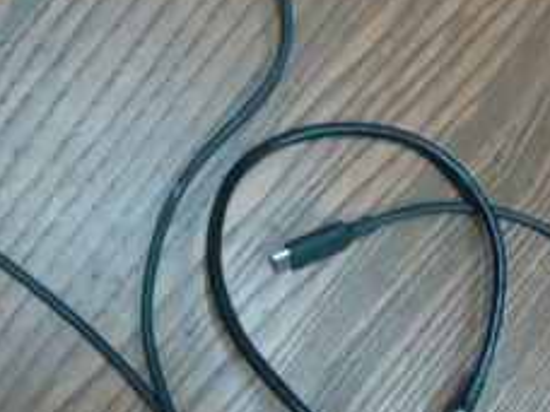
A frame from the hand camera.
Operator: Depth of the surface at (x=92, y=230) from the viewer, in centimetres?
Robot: 28.1 centimeters
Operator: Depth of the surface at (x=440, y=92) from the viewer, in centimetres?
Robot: 31.2 centimeters
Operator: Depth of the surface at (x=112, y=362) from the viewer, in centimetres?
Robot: 27.2 centimeters
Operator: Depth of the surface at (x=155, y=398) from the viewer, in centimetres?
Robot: 27.3 centimeters
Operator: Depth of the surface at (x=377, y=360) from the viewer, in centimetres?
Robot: 28.9 centimeters
